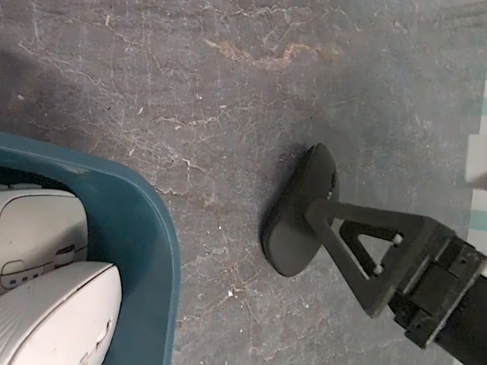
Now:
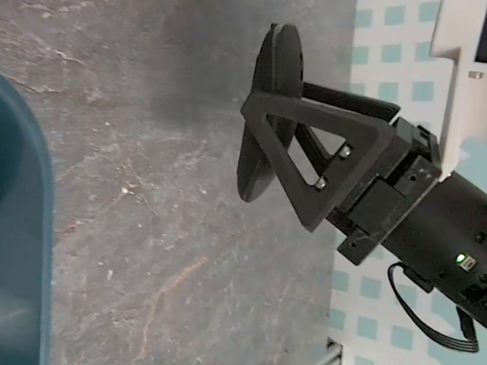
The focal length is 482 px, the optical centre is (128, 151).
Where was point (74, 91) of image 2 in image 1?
[194, 195]
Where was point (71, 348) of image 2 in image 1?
out of view
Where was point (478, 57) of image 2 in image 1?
moved
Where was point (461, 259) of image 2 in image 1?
moved
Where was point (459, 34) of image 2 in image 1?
moved
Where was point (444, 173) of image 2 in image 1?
moved
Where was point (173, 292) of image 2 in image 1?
out of view
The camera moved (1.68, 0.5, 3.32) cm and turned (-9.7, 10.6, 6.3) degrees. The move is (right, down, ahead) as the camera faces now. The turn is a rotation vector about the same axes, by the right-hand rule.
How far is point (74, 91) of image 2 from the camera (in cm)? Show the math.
Same point in image 1: (194, 195)
Lens distortion: small
With the camera's turn undone = (194, 195) rotated by (9.7, -10.6, -6.3) degrees = (104, 111)
Shift in x = 104 - 74 = 30 px
Pixels from centre = 104 - 128 = -24 px
Depth = (focal length · move right - pixels from centre · move ahead) / shift = (482 · 1.68 - (-24) · 3.32) / 30 = (809.76 - (-79.68)) / 30 = 889.44 / 30 = 29.6 cm
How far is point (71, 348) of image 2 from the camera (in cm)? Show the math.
Same point in image 1: out of view, so can't triangulate
Estimated depth ≈ 30.4 cm
